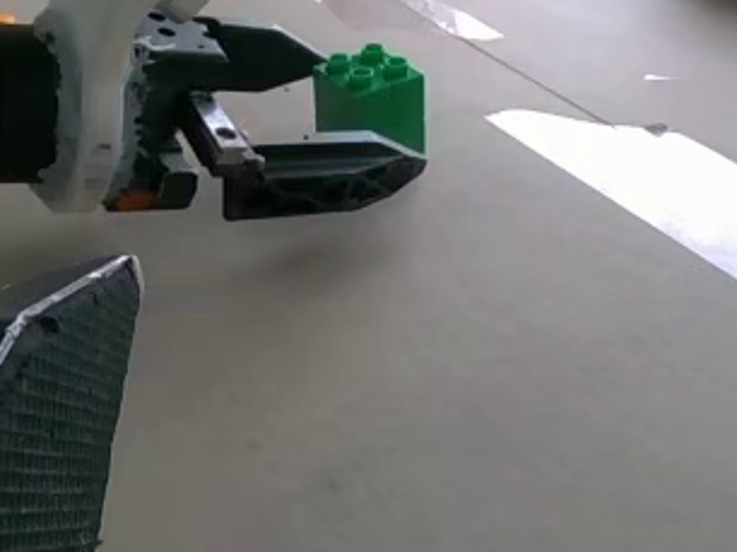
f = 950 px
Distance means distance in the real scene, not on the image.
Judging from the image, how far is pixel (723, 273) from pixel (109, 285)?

25.9 cm

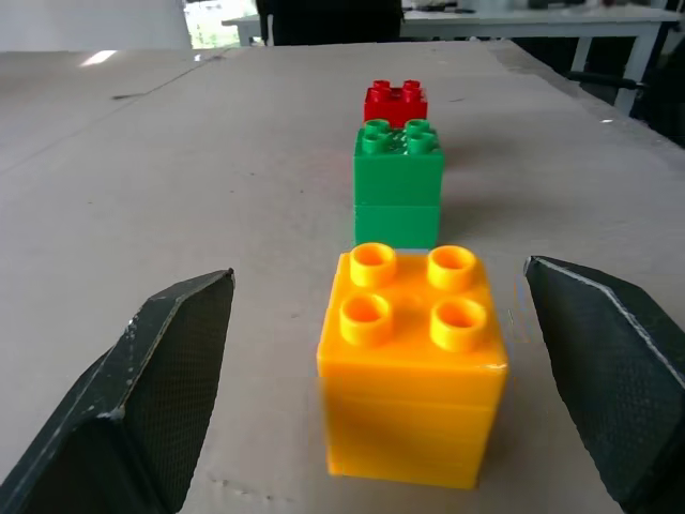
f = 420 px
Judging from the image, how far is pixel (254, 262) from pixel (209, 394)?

7.6 cm

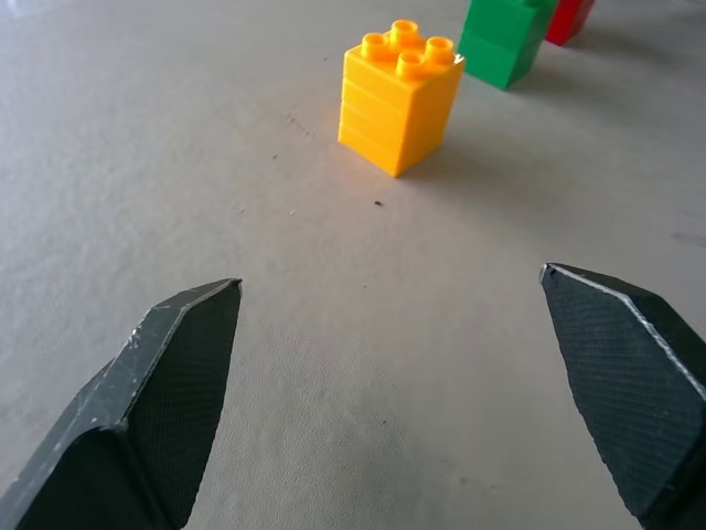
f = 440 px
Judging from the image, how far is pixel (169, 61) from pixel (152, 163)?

7.6 cm

